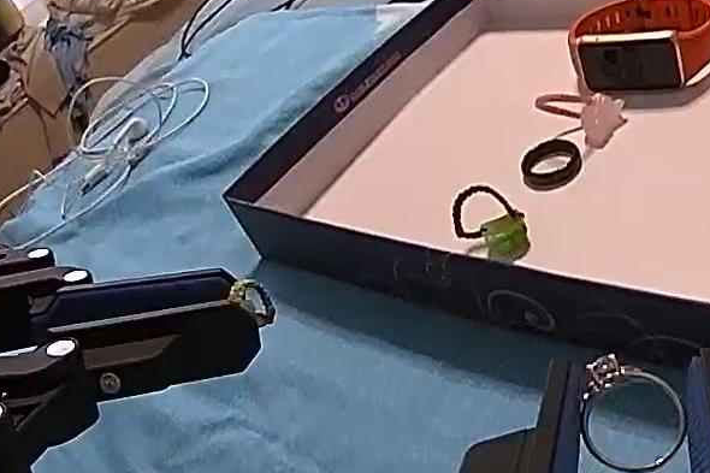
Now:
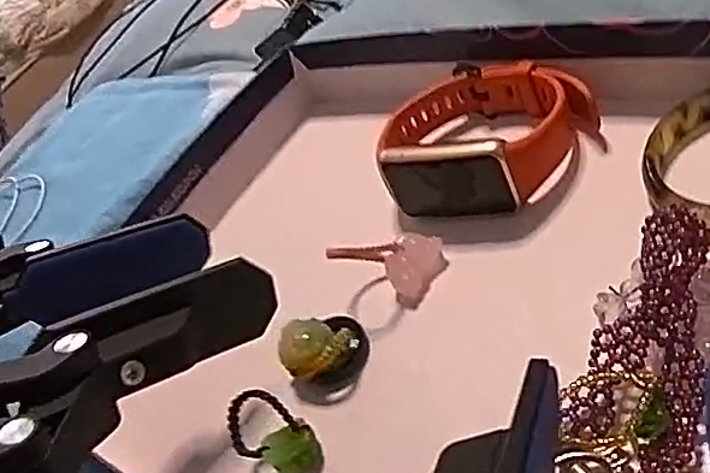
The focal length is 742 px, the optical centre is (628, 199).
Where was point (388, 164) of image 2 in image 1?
[583, 46]
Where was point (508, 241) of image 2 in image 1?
[672, 106]
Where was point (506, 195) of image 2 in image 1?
[673, 75]
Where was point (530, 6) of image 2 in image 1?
out of view
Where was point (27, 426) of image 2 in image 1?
on the gripper
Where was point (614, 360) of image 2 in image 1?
out of view
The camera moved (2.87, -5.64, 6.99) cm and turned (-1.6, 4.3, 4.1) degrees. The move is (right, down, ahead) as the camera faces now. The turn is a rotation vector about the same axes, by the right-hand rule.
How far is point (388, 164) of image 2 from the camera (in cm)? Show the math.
In image 1: (583, 46)
Lens distortion: too large to triangulate
Depth: about 21.7 cm
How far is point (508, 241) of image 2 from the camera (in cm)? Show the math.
In image 1: (672, 106)
Lens distortion: small
With the camera's turn undone = (672, 106) rotated by (1.6, -4.3, -4.1) degrees = (609, 84)
Parallax in y = 84 - 241 = -157 px
Pixels from centre = 84 - 199 = -115 px
Depth = (focal length * move down - pixels from centre * move ahead) / parallax = (742 * (-5.64) - (-115) * 6.99) / (-157) = (-4184.88 - (-803.85)) / (-157) = -3381.03 / (-157) = 21.5 cm
